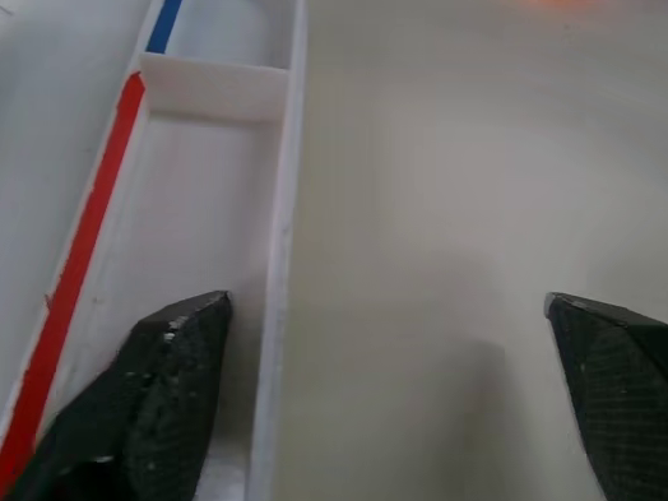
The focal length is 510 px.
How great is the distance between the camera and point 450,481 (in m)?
0.09

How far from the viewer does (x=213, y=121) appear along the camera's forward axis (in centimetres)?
12.6

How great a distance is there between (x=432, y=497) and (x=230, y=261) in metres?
0.06

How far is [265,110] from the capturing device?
0.12 metres

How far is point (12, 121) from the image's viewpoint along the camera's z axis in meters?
0.11

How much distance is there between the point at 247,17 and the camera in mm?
146

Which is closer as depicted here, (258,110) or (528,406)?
(528,406)

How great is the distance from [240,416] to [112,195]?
52mm

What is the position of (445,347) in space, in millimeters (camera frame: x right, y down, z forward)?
(24, 21, 107)

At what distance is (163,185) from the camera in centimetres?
11.4

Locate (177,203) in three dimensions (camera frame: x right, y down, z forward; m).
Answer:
(-0.034, -0.010, 0.112)

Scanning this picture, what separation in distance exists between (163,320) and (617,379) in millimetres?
69

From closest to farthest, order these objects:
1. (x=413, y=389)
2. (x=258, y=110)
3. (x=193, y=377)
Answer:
(x=193, y=377), (x=413, y=389), (x=258, y=110)

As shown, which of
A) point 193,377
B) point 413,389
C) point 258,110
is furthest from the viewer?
point 258,110

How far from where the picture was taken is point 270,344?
3.57 inches

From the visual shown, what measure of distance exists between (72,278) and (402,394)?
0.214 feet

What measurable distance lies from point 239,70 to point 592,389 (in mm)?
98

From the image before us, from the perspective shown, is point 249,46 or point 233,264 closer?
point 233,264

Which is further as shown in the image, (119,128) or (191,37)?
(191,37)

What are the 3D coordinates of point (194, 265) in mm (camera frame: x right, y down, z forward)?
(-29, 3, 104)

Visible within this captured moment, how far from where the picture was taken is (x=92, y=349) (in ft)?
0.29

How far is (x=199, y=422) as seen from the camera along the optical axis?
0.252ft

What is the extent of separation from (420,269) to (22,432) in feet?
0.27
